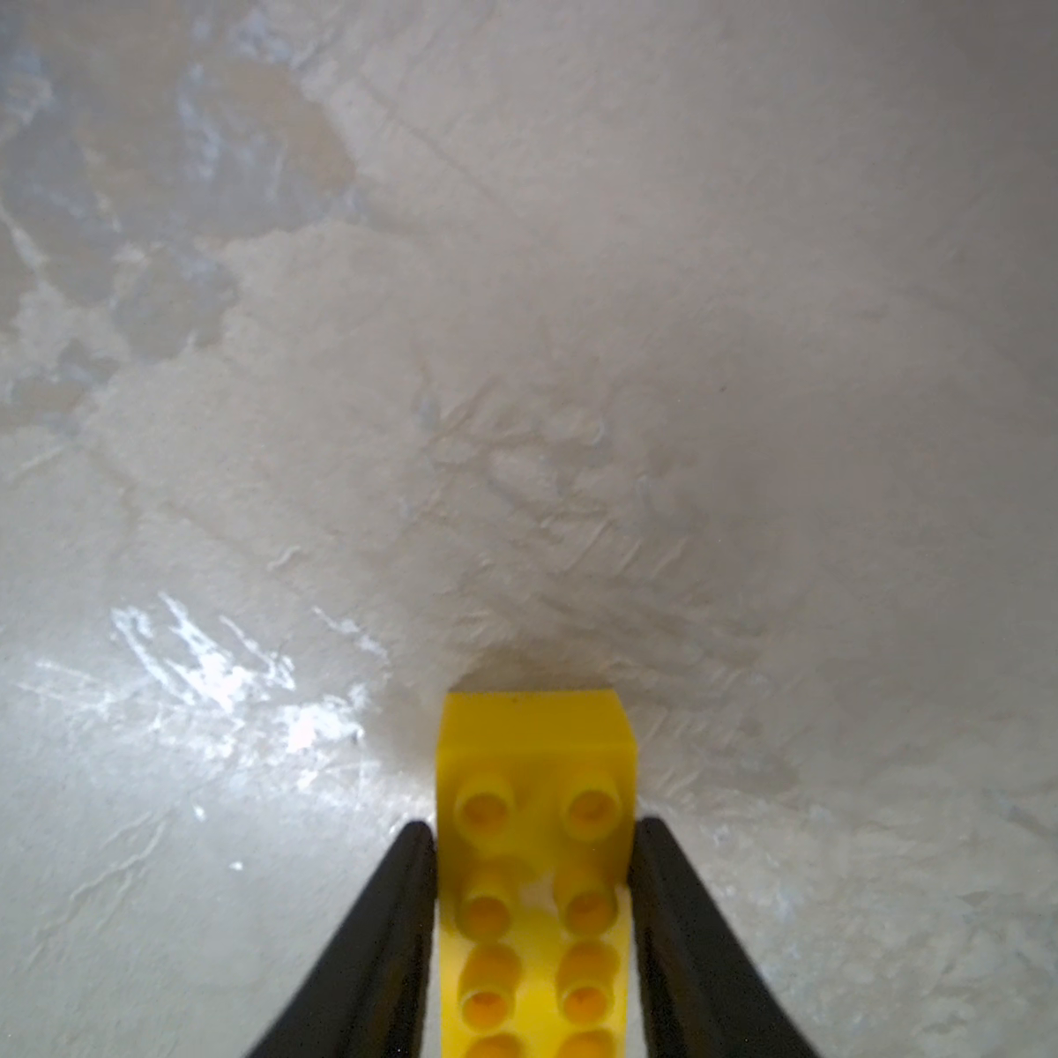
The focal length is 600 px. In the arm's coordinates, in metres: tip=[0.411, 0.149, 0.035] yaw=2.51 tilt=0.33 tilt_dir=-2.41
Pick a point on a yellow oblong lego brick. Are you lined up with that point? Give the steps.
Yellow oblong lego brick: at (536, 742)
Where the gripper would land: (537, 863)
Error right in the picture ≈ 0.000 m
Error up in the picture ≈ 0.020 m
Picture right, in the arm's axes = (cos(yaw), sin(yaw)) = (cos(2.51), sin(2.51)) = (-0.807, 0.590)
Picture up, in the arm's axes = (-sin(yaw), cos(yaw)) = (-0.590, -0.807)
Move = error right * picture right + error up * picture up = 0.000 * (-0.807, 0.590) + 0.020 * (-0.590, -0.807) = (-0.012, -0.016) m
New position = tip + move = (0.411, 0.149) + (-0.012, -0.016) = (0.399, 0.133) m
Length of the move = sqrt((-0.012)^2 + (-0.016)^2) = 0.02000 m
Lined up (within 0.02 m)? 0.02000 >= 0.02, so no
